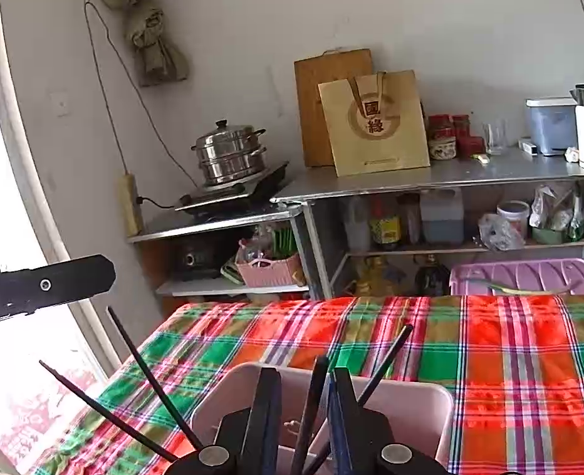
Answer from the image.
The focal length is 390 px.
The spot at (316, 148) has a depth from the camera of 151 cm.
The spot at (578, 447) lies at roughly 23 cm from the camera.
In this image, the depth of the spot at (286, 390) is roughly 24 cm.
The range from the camera to the spot at (356, 462) is 7 cm.
The spot at (504, 451) and the spot at (556, 281) differ in depth, and the closer of them is the spot at (504, 451).
The estimated depth of the spot at (192, 131) from the camera is 171 cm.
The distance separating the spot at (578, 447) and the spot at (286, 390) is roughly 26 cm.
